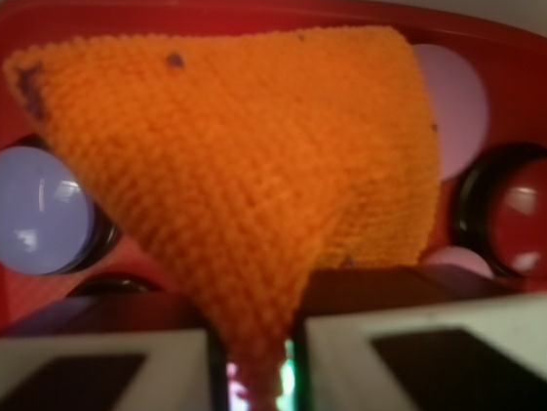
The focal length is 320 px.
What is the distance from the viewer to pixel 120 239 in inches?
7.56

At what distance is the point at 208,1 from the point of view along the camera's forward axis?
151 millimetres

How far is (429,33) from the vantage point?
15.8cm

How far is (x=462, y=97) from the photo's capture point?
0.150m

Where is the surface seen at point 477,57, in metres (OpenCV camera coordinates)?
(0.111, -0.080, 0.169)

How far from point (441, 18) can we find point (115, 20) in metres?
0.169

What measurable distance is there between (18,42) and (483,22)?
10.01 inches

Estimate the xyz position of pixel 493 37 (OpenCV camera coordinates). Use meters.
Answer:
(0.116, -0.088, 0.161)

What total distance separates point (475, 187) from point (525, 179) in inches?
0.98

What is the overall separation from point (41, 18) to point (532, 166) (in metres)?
0.275

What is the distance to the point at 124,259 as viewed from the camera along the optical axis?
19.6 centimetres

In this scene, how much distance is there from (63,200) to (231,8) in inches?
5.05

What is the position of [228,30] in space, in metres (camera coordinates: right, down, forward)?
(-0.024, -0.094, 0.168)

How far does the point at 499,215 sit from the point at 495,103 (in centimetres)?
6.4

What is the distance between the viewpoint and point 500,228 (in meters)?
0.173

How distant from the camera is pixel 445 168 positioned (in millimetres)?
156

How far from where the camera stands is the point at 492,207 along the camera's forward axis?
0.171 metres

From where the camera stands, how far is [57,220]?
0.157m
